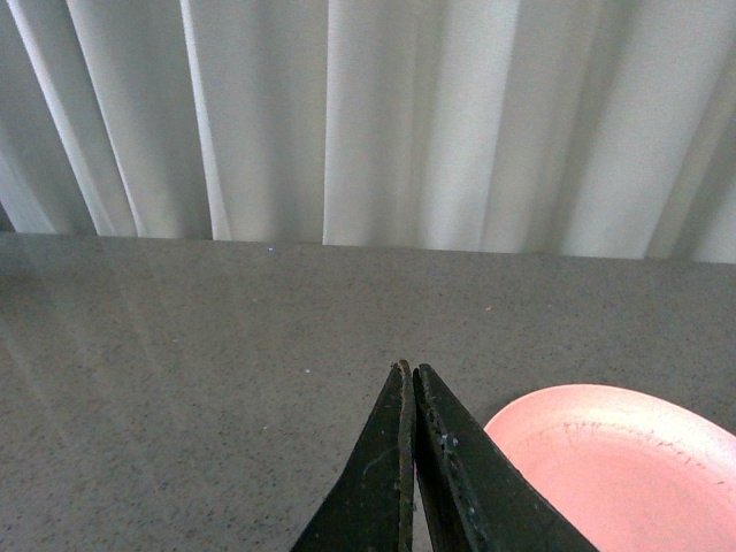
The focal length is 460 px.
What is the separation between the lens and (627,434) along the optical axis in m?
0.357

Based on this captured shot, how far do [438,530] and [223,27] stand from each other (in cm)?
52.4

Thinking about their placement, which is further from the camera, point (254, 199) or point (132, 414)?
point (254, 199)

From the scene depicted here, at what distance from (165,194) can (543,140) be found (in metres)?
0.485

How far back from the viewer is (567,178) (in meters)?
0.561

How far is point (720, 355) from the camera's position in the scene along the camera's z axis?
17.47 inches

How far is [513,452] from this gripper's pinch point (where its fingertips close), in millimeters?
279

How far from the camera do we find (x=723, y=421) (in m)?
0.376

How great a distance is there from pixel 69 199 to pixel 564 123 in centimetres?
66.3

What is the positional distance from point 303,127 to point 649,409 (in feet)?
1.516

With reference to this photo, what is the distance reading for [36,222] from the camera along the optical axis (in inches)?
26.13

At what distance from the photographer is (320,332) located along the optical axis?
477 mm

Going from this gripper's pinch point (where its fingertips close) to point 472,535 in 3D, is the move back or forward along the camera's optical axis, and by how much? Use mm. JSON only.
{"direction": "back", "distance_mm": 42}

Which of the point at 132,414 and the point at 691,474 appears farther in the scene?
the point at 132,414

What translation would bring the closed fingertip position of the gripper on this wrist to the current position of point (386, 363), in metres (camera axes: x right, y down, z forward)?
(0.009, 0.055, 0.333)

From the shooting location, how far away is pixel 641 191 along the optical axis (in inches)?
21.13

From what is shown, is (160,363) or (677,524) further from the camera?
(160,363)

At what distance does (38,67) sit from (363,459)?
626mm

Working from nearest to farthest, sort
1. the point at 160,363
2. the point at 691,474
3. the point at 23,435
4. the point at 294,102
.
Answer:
the point at 691,474, the point at 23,435, the point at 160,363, the point at 294,102

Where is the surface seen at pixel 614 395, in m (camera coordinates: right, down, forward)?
(0.199, 0.090, 0.366)

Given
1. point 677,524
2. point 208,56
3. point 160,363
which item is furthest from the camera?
point 208,56

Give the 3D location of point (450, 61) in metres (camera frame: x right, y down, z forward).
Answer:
(0.089, -0.238, 0.490)

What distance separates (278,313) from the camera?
505 mm

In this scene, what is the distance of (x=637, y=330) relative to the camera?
1.564 ft

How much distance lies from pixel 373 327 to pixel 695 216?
431mm

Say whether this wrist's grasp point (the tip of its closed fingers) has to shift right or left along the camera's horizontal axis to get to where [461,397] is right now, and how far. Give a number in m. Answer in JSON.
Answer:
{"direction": "right", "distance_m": 0.073}

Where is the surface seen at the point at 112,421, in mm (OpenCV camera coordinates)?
(-212, 115, 379)
